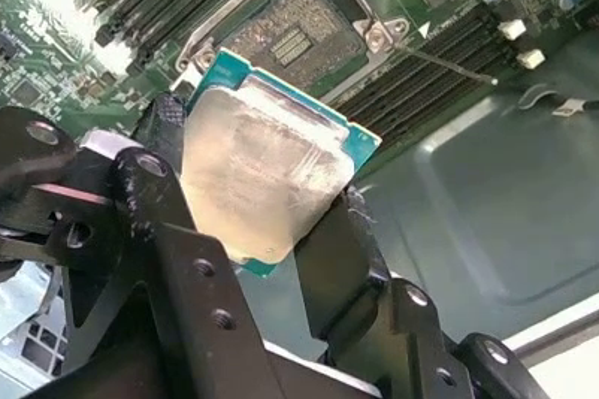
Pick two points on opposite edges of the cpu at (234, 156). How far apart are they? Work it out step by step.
Real size ≈ 4.1 cm
Edges: (185, 127), (326, 210)
Size in the image = √((326 − 185)² + (210 − 127)²) = 164 px
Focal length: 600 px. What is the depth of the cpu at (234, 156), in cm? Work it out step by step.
Depth = focal length × real size ÷ size in the image = 600 × 4.1 ÷ 164 = 15.0 cm
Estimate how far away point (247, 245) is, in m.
0.16
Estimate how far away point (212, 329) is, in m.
0.07
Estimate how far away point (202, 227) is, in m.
0.15
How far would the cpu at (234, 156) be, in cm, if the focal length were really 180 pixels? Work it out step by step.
Depth = focal length × real size ÷ size in the image = 180 × 4.1 ÷ 164 = 4.5 cm
